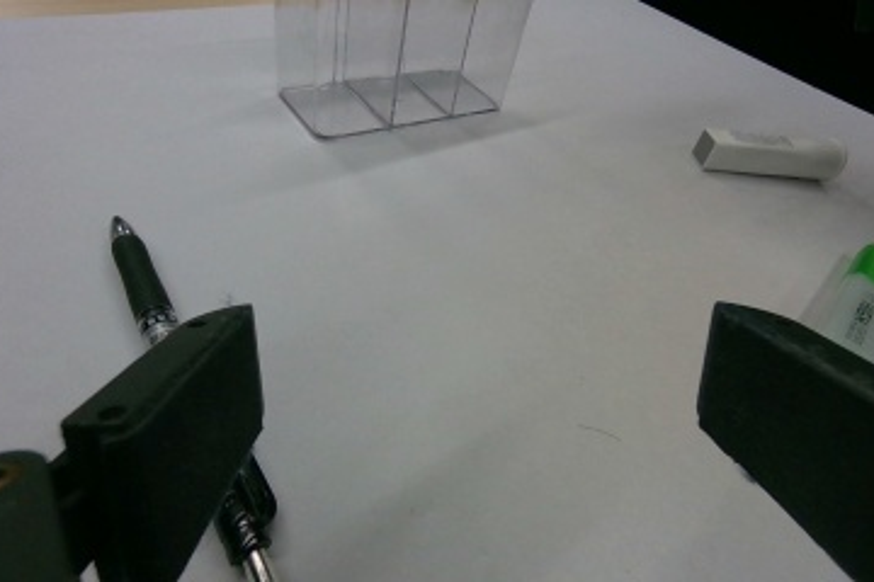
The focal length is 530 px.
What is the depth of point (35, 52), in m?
0.286
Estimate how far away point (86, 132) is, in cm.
24.5
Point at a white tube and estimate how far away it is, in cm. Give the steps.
Location: (770, 153)
Opposite edges: (695, 148), (845, 163)
Size in the image = sqrt((845 - 695)**2 + (163 - 148)**2) = 151 px
Real size ~ 9.4 cm
Distance = focal length * real size / size in the image = 530 * 9.4 / 151 = 33.0 cm
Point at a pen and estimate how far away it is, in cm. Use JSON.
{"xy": [144, 284], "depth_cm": 17.8}
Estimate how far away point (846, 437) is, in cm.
6.9
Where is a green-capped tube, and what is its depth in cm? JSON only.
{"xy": [867, 297], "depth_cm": 24.0}
